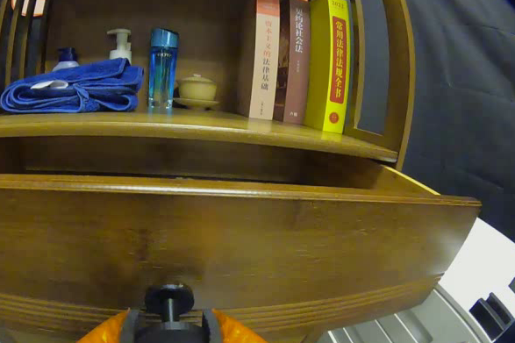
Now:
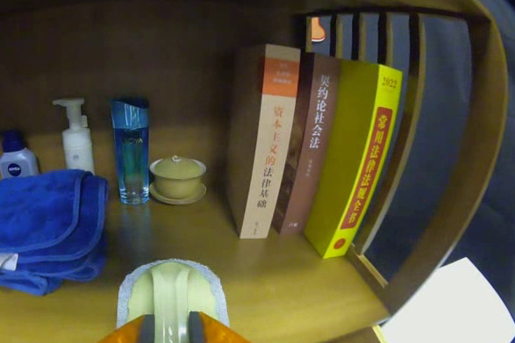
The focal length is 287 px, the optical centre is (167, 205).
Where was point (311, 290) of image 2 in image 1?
[314, 133]
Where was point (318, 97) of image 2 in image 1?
[295, 20]
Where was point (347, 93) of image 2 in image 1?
[315, 18]
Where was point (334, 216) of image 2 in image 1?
[323, 94]
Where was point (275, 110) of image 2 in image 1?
[266, 23]
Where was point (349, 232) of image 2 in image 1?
[339, 107]
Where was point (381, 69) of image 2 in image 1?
out of view
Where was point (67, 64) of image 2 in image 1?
[121, 11]
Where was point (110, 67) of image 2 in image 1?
[152, 15]
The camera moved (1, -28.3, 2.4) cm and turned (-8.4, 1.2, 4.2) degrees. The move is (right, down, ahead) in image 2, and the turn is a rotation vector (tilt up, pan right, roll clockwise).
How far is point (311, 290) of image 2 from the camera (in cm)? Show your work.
Same point in image 1: (314, 133)
Lens distortion: too large to triangulate
Estimated depth ≈ 29.1 cm
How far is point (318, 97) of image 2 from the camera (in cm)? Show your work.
Same point in image 1: (295, 20)
Lens distortion: too large to triangulate
Estimated depth ≈ 27.6 cm
